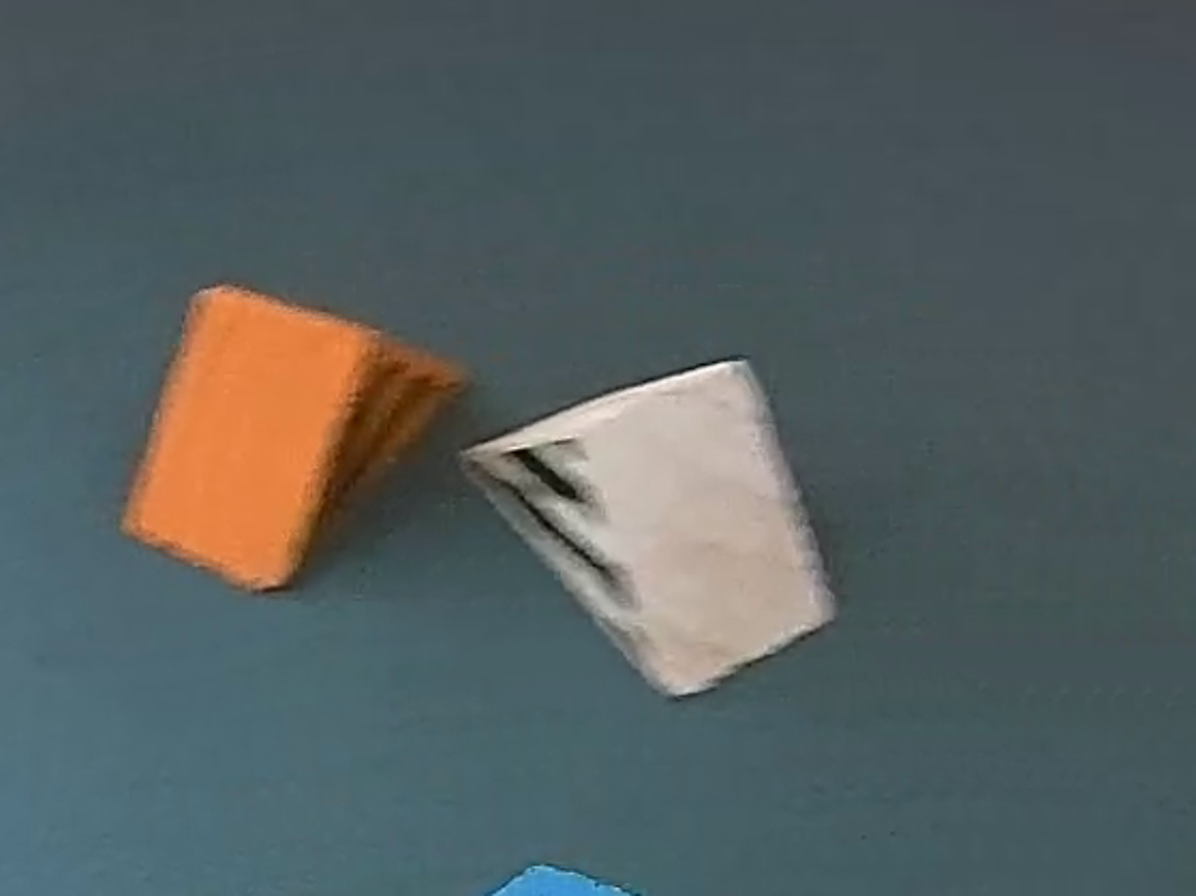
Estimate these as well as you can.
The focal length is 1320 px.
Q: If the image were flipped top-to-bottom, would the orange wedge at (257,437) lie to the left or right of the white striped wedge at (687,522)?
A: Left
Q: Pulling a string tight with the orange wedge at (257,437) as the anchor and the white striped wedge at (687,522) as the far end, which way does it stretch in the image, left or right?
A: Right
